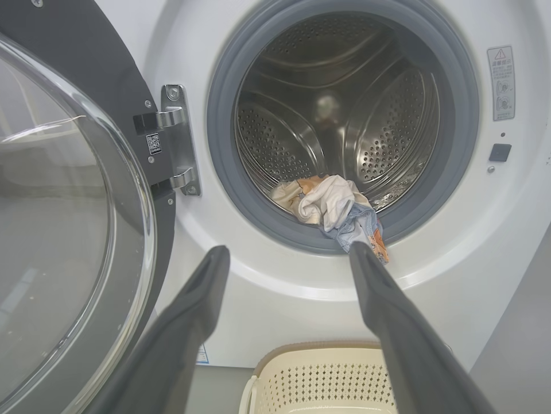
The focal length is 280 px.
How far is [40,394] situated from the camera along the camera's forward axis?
0.209 meters

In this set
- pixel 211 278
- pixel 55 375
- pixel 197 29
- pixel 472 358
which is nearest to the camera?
pixel 211 278

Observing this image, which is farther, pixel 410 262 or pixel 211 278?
pixel 410 262

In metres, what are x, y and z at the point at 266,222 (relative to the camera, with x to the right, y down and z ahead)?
(-0.014, 0.024, 0.403)

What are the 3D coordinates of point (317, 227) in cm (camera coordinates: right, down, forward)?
(6.6, 3.4, 44.0)

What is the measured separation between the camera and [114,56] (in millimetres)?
255

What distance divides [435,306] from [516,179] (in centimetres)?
21.5

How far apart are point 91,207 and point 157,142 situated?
97 millimetres

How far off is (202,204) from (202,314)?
1.073ft

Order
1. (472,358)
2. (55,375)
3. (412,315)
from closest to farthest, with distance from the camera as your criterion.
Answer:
(412,315), (55,375), (472,358)

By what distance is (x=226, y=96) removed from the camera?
33.3 centimetres

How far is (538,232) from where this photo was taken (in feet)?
1.120

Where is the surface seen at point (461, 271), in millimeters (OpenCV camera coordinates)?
(266, 93, 380)

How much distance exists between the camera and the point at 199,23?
30.5 centimetres

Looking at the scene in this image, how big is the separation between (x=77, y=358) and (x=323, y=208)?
34.2 cm

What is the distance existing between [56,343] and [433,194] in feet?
1.426

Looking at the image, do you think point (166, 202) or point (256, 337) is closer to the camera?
point (166, 202)

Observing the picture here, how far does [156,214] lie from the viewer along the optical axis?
32.1 centimetres

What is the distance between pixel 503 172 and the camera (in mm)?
331

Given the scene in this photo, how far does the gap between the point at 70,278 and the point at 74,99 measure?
0.534 ft

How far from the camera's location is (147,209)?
22.1cm

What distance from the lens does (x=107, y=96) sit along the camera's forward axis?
0.252 meters

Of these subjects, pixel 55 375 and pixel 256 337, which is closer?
pixel 55 375
